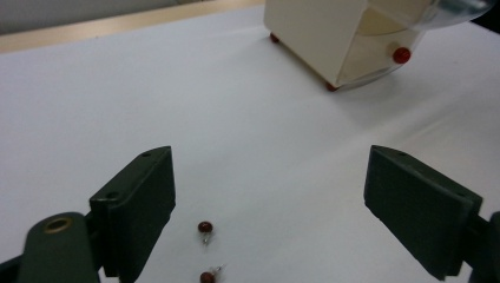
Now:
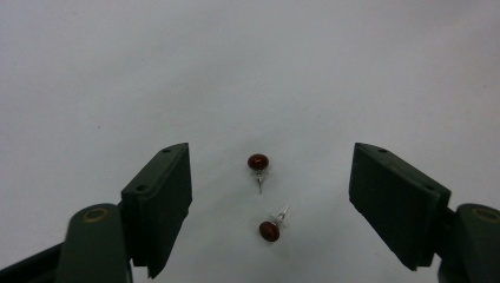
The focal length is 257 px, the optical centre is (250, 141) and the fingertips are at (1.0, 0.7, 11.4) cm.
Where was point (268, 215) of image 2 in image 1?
[208, 268]
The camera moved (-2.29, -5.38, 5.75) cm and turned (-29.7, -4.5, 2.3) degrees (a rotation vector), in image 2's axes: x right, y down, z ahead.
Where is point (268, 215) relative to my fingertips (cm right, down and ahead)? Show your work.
Match in image 1: (208, 268)
Lens distortion: small
Corrected for the turn = (208, 268) rotated by (29.7, 4.5, -2.3) degrees = (234, 126)
Disparity in y = 126 - 215 = -89 px
Pixels from centre = 126 - 141 = -15 px
Depth = (focal length · move down - pixels from centre · move ahead) / disparity = (257 · (-5.38) - (-15) · 5.75) / (-89) = (-1382.66 - (-86.25)) / (-89) = -1296.41 / (-89) = 14.6 cm
Right of the camera = (x - centre x) · depth / focal length = (268 - 250) · 14.6 / 257 = 1.0 cm
Down from the camera = (y - centre y) · depth / focal length = (215 - 141) · 14.6 / 257 = 4.2 cm
Offset = (right, down, depth) - fingertips = (1.0, 4.2, 14.6) - (1.0, 0.7, 11.4) = (0.0, 3.5, 3.2) cm
Between the fingers? no
